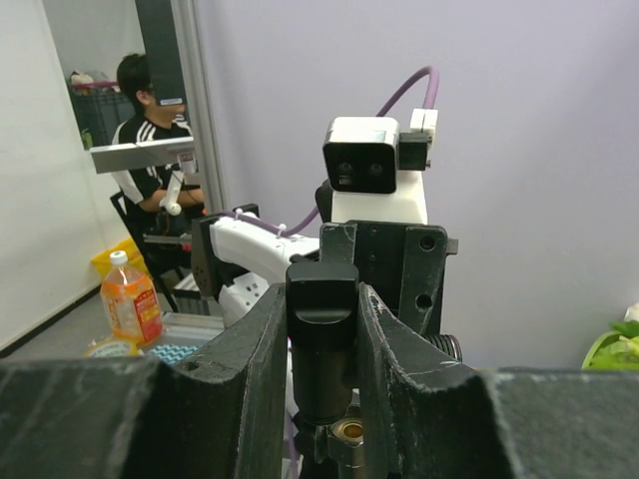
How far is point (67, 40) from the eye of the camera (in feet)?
9.409

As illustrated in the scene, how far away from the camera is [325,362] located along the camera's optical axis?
0.137m

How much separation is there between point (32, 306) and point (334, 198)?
297.6cm

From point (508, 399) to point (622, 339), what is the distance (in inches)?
28.77

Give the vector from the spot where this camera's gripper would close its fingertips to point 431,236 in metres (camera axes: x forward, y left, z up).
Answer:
(0.063, -0.058, 0.023)

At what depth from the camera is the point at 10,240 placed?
2.378 m

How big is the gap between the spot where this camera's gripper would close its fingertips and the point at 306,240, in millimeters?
283

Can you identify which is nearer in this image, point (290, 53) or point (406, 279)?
point (406, 279)

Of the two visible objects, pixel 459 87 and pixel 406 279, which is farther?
pixel 459 87

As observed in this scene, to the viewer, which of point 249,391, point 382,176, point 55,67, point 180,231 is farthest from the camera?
point 55,67

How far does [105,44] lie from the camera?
312.8 cm

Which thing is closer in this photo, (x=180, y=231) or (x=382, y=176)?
(x=382, y=176)

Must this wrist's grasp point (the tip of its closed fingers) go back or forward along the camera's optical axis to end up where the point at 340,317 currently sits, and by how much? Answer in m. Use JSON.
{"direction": "back", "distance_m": 0.019}

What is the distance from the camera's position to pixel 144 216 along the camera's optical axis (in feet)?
5.660

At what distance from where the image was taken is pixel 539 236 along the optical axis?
660 millimetres

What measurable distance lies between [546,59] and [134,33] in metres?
3.792

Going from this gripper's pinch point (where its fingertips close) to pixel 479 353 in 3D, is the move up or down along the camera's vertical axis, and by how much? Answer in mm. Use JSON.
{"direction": "down", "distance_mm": 195}

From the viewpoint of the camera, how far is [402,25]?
59.1 cm

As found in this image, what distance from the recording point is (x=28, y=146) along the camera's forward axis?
2.518 m

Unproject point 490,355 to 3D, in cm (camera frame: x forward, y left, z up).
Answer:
(76.7, -32.1, -21.6)

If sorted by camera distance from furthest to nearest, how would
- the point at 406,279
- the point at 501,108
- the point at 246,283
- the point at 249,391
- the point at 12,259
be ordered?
the point at 12,259, the point at 501,108, the point at 246,283, the point at 406,279, the point at 249,391

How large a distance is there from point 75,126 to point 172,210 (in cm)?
192.4

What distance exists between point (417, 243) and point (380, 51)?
0.501 metres

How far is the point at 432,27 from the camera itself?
1.911 feet

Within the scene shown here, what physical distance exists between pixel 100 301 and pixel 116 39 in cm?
215.7

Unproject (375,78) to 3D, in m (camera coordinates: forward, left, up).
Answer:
(0.627, -0.078, 0.268)

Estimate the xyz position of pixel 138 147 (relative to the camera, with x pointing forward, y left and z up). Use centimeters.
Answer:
(103.9, 50.4, 26.2)
